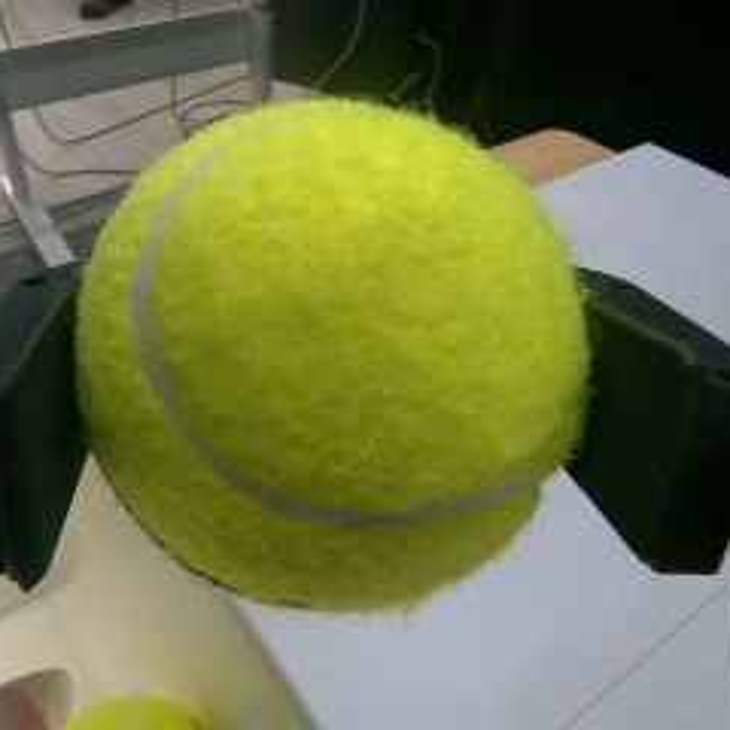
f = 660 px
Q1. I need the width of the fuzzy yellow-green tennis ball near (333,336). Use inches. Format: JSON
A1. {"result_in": 3}

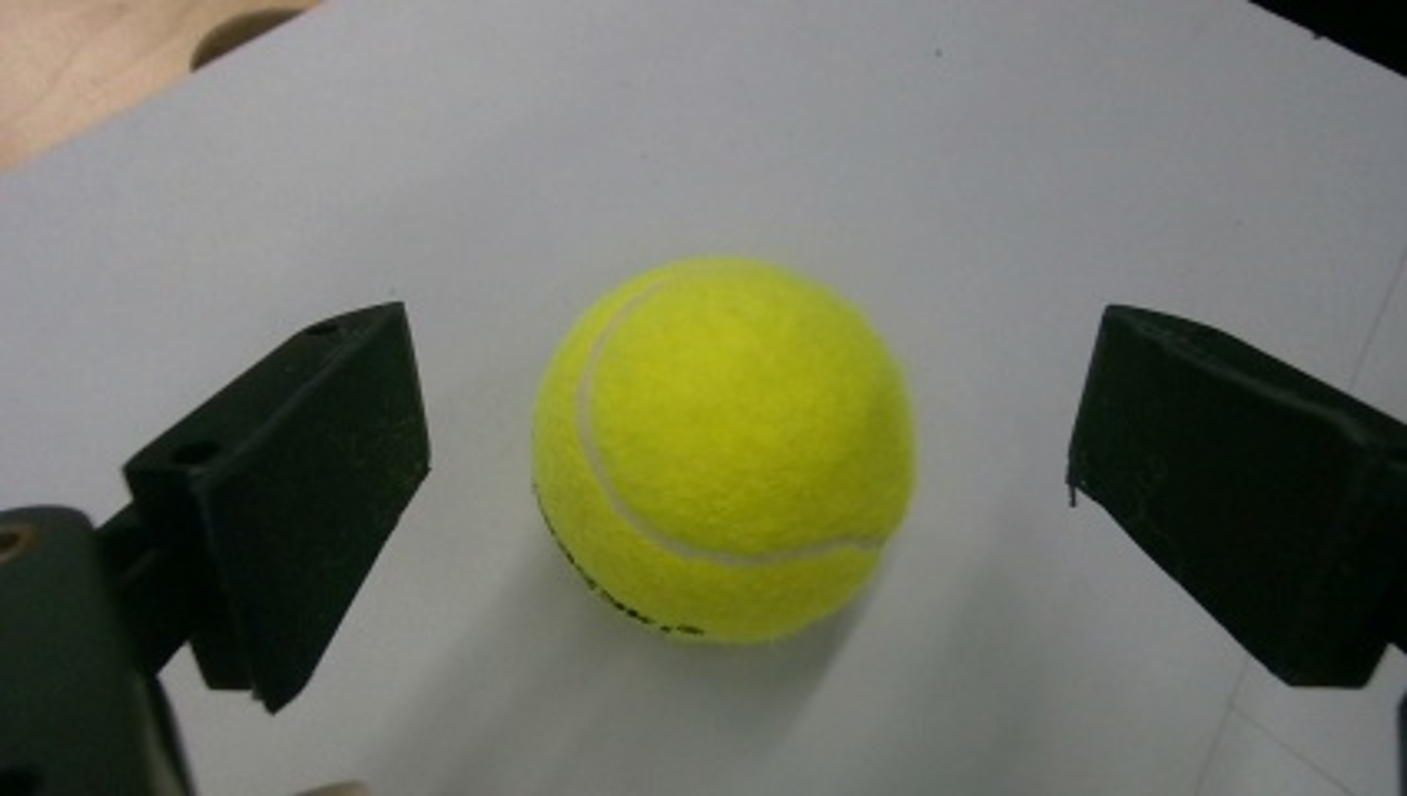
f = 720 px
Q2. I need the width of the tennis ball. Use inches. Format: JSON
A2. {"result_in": 2}

